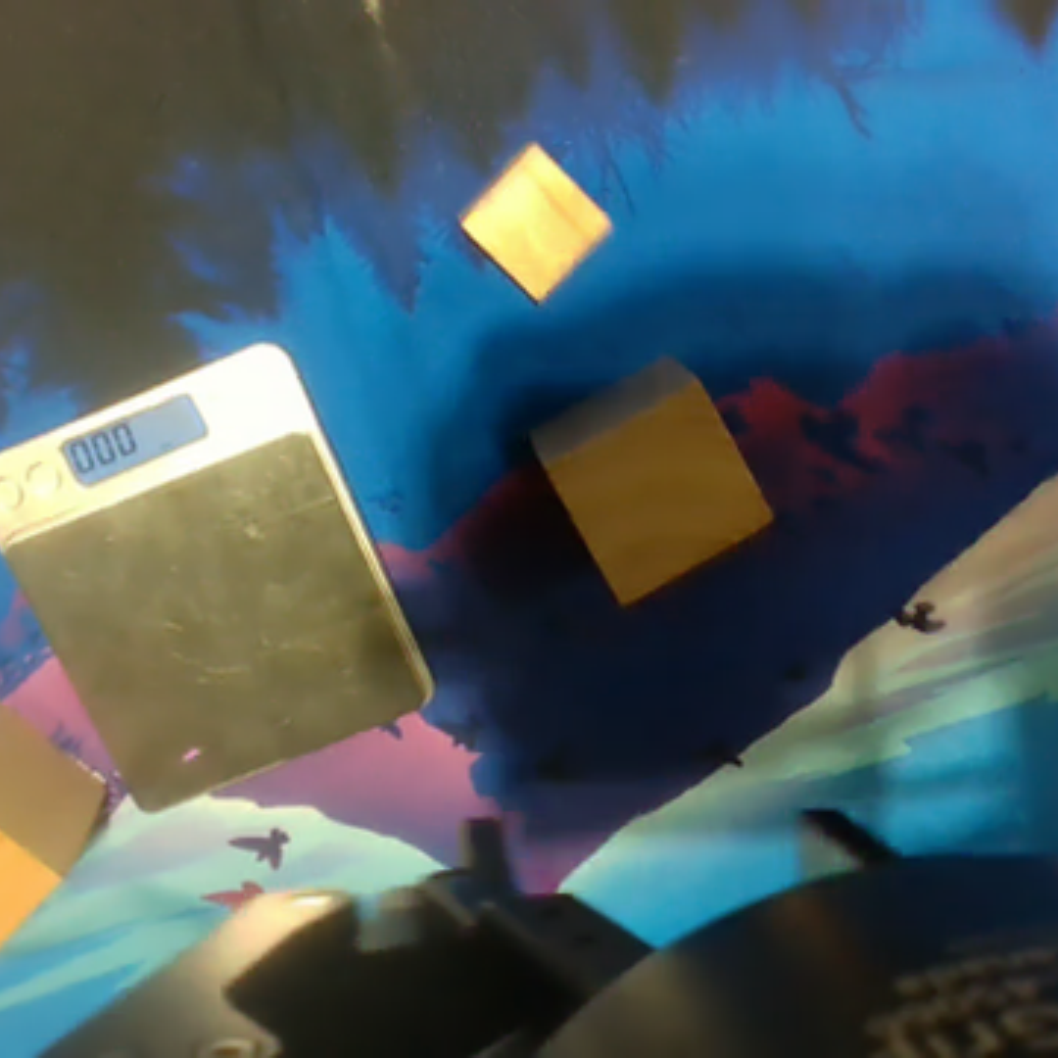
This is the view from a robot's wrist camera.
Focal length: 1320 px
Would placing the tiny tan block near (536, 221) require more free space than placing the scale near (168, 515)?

no

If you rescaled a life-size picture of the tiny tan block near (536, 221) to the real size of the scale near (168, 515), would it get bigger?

yes

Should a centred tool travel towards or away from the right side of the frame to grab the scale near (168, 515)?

away from

